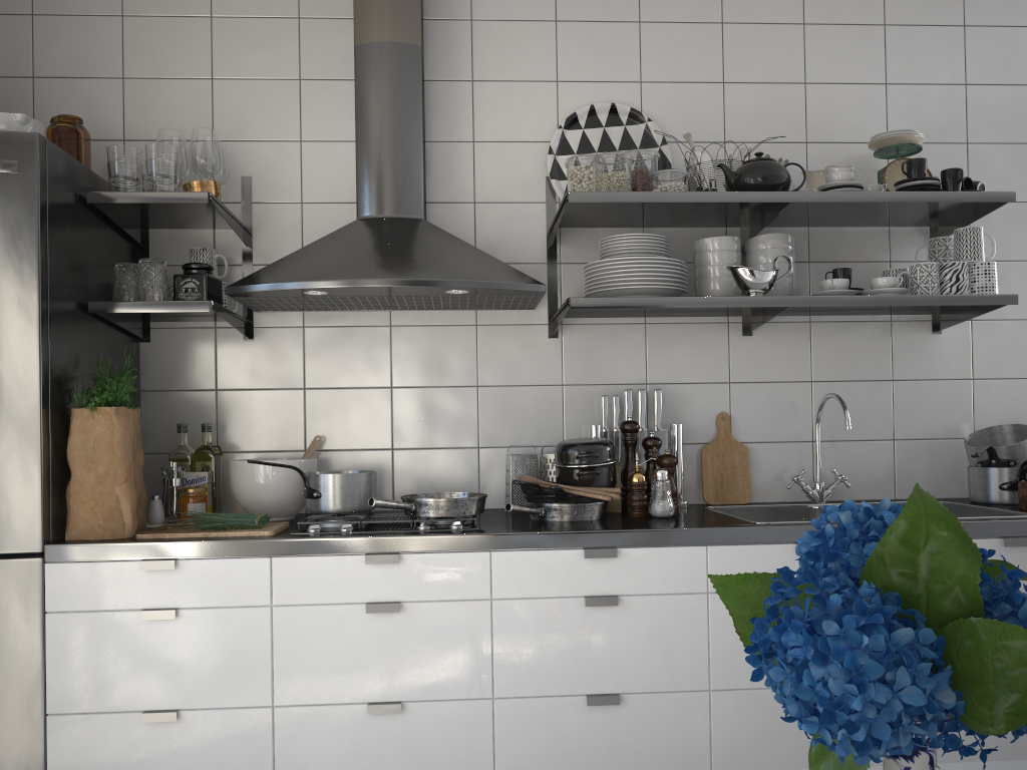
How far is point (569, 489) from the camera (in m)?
2.357
